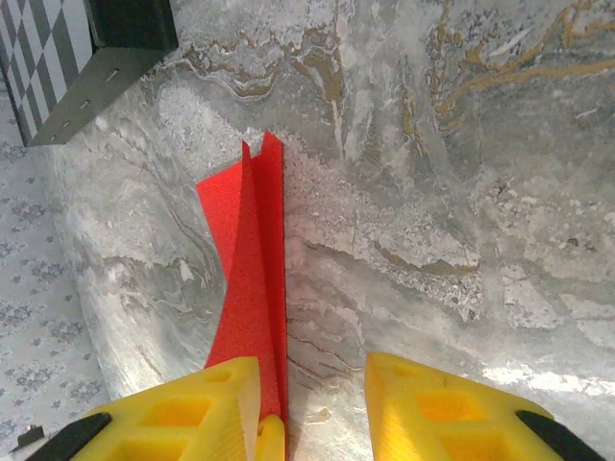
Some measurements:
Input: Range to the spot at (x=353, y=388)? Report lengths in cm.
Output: 17.7 cm
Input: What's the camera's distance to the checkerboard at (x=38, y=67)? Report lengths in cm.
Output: 31.0 cm
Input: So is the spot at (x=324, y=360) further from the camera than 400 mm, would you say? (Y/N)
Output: N
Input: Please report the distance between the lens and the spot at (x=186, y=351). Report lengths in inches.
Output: 13.0 in
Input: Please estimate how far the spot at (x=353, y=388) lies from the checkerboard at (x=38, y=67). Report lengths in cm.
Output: 35.0 cm
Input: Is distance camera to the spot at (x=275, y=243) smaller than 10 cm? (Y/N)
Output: N
